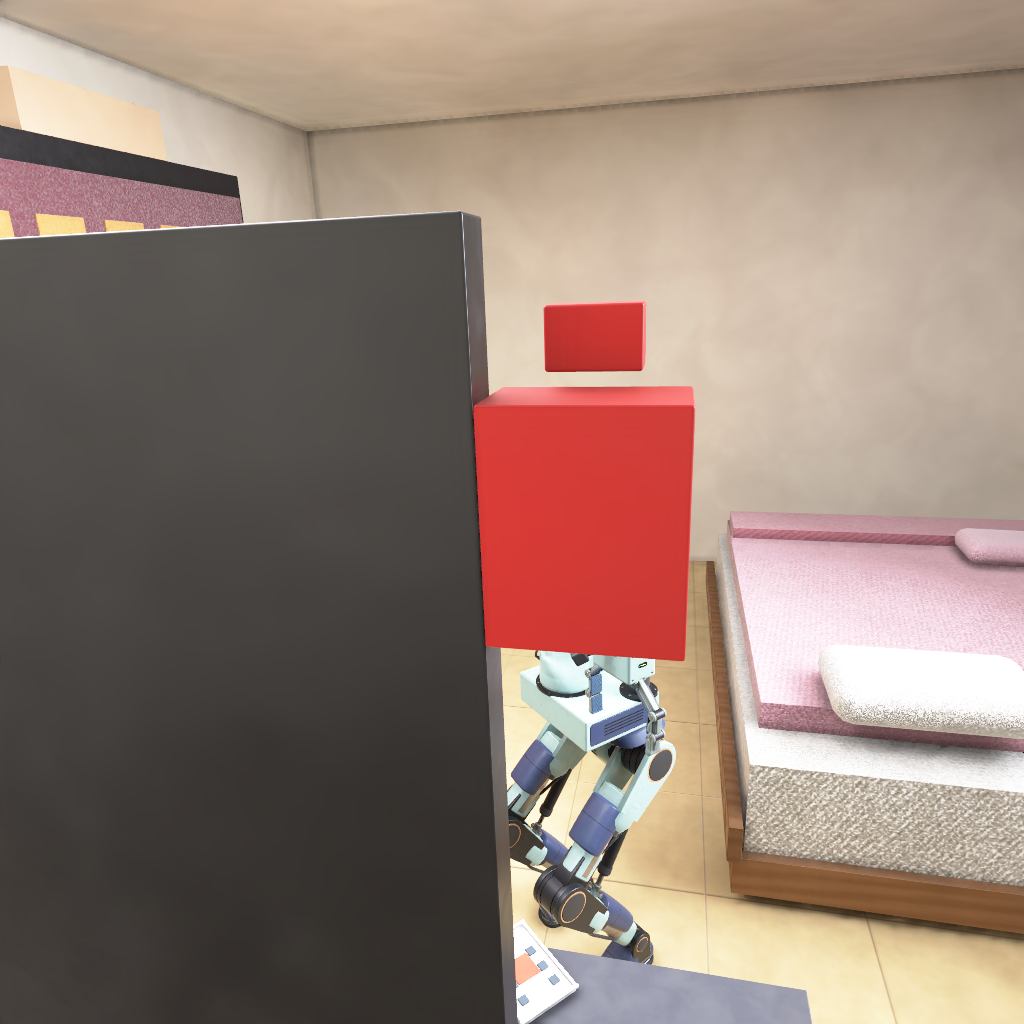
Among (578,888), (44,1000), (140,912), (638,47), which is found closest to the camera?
(140,912)

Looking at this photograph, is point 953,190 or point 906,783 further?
point 953,190

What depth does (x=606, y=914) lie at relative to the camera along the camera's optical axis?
179.3 centimetres

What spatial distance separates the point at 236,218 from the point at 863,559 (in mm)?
3231

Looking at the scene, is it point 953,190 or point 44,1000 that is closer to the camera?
point 44,1000

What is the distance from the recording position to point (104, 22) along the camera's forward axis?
2.54m

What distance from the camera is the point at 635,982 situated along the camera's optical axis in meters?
1.10

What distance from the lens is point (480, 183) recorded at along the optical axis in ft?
14.19

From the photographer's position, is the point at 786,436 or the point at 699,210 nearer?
the point at 699,210

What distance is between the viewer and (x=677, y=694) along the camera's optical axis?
128.17 inches

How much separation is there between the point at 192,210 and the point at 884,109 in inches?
136.19

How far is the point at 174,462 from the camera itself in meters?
0.46

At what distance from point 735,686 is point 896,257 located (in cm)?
278.8

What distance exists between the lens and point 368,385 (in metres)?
0.41

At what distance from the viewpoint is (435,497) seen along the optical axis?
425 millimetres

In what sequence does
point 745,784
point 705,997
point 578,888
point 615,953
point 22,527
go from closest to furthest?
1. point 22,527
2. point 705,997
3. point 578,888
4. point 615,953
5. point 745,784

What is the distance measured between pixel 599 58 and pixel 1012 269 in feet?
8.15

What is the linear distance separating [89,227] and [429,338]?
273.2 cm

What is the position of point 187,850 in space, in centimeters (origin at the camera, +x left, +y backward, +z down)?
(25.0, -56.2, 26.1)

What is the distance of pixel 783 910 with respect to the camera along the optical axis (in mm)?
2140

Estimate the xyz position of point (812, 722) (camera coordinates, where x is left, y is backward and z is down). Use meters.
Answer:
(-0.888, -2.150, 0.622)

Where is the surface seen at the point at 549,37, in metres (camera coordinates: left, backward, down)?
(-0.148, -2.882, -1.878)

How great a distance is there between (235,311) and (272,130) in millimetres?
4357
